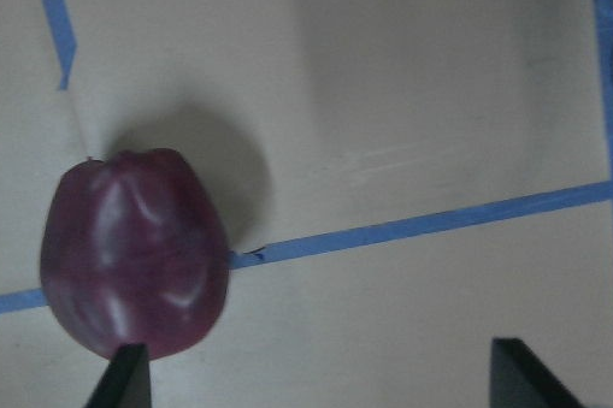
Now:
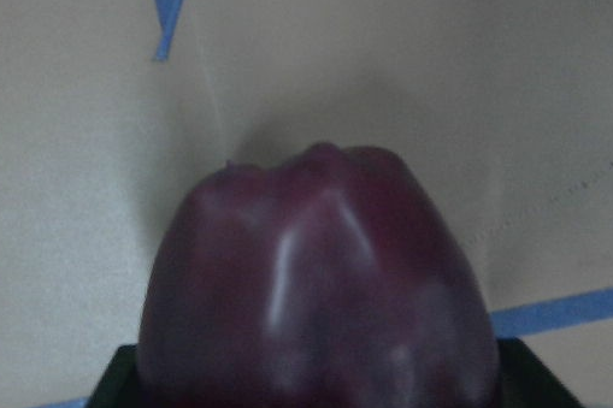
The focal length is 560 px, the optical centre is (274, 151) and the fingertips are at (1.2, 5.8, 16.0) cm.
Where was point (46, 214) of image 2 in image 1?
[0, 180]
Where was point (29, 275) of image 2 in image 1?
out of view
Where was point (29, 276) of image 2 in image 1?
out of view
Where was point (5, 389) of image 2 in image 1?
out of view
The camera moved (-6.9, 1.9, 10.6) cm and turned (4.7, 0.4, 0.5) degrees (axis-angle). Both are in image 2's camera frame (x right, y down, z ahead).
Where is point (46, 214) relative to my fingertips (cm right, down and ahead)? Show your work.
Match in image 1: (0, 180)
Lens distortion: small
Without the rotation = (0, 180) rotated by (-4.7, -0.4, -0.5) degrees = (-7, 229)
Disparity in x = -7 - 46 = -53 px
Pixels from centre = -7 - 274 = -281 px
Depth = (focal length × move right - pixels from centre × move ahead) / disparity = (560 × (-6.9) - (-281) × 10.6) / (-53) = (-3864 - (-2978.6)) / (-53) = -885.4 / (-53) = 16.7 cm
Right of the camera = (x - centre x) × depth / focal length = (46 - 274) × 16.7 / 560 = -6.8 cm
Down from the camera = (y - centre y) × depth / focal length = (214 - 151) × 16.7 / 560 = 1.9 cm
Offset = (right, down, depth) - fingertips = (-6.8, 1.9, 16.7) - (1.2, 5.8, 16.0) = (-8.0, -3.9, 0.7) cm
Between the fingers? no
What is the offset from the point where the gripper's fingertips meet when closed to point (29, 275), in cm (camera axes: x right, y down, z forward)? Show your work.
Match in image 1: out of view, so can't triangulate
Depth by eye ≈ 16.8 cm
Right of the camera = (x - centre x) × depth / focal length = (29 - 274) × 16.8 / 560 = -7.3 cm
Down from the camera = (y - centre y) × depth / focal length = (275 - 151) × 16.8 / 560 = 3.7 cm
Offset = (right, down, depth) - fingertips = (-7.3, 3.7, 16.8) - (1.2, 5.8, 16.0) = (-8.5, -2.1, 0.8) cm
Between the fingers? no
